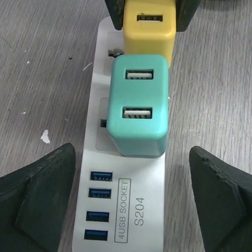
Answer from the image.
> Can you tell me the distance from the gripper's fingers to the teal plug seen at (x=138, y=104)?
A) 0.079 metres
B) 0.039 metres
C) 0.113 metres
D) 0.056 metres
D)
